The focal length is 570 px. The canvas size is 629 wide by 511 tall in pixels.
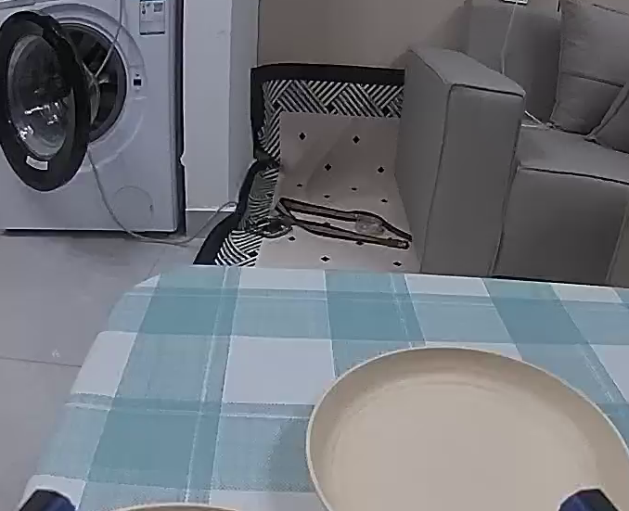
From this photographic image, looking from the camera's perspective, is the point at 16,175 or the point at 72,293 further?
the point at 16,175

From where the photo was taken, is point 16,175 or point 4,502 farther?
point 16,175

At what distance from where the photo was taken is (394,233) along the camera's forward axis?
170.8 centimetres

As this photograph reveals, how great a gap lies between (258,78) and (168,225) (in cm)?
66.6

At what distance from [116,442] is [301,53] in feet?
5.94

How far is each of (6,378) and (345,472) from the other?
988 millimetres

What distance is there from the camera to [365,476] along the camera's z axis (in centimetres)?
30.4

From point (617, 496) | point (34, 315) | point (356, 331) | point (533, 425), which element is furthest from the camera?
point (34, 315)

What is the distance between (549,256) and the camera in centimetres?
136.9

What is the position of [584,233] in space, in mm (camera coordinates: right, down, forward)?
(673, -70, 1317)

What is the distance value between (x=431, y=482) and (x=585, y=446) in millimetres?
108

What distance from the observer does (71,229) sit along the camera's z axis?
1.64 m

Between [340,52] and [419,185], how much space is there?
685 millimetres

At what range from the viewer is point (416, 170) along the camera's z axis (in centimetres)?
161.9

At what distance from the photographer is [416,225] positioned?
1.53 metres

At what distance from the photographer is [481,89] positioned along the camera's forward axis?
1.20 metres

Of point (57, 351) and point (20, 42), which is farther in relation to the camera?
point (20, 42)

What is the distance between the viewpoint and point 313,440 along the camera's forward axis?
301 millimetres

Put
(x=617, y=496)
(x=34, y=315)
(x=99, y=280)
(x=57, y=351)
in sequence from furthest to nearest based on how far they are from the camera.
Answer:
(x=99, y=280)
(x=34, y=315)
(x=57, y=351)
(x=617, y=496)

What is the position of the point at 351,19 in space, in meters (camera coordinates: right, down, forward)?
(0.124, -0.823, 1.861)

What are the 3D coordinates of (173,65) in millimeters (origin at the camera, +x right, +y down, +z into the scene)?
(-368, -508, 1414)

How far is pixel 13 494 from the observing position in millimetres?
776

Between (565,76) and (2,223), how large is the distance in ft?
5.97
